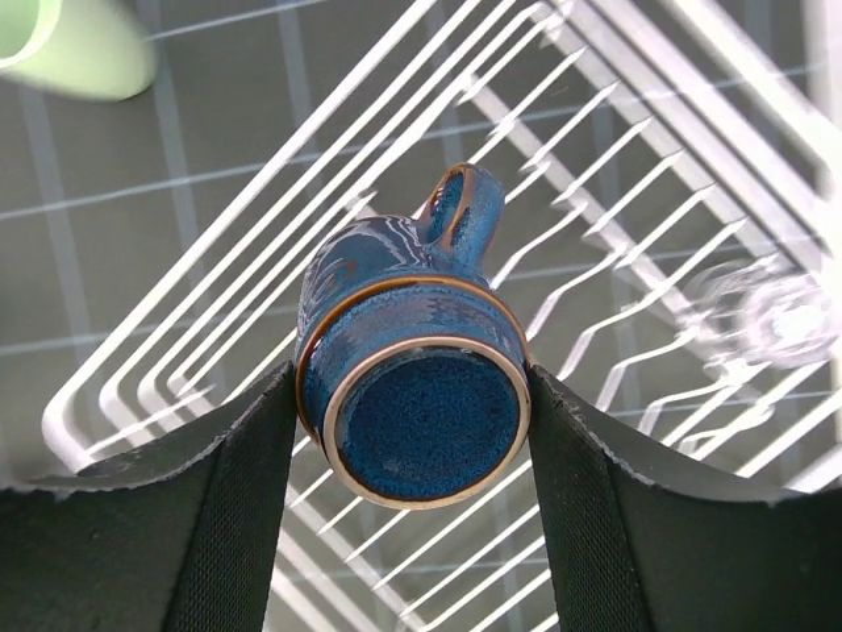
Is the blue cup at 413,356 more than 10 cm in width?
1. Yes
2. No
2
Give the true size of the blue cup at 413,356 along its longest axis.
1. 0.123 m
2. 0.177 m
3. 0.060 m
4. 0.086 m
4
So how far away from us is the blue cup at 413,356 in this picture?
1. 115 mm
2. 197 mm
1
